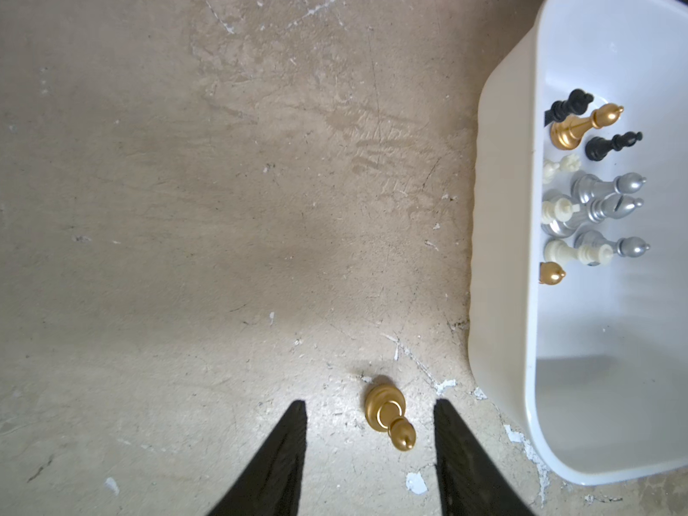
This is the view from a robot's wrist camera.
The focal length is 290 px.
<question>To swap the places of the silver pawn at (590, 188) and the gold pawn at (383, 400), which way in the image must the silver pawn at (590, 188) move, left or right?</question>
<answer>left</answer>
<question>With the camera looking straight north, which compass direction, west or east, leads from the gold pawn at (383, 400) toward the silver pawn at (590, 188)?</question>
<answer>east</answer>
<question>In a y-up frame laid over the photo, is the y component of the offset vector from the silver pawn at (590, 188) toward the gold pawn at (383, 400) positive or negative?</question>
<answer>negative</answer>
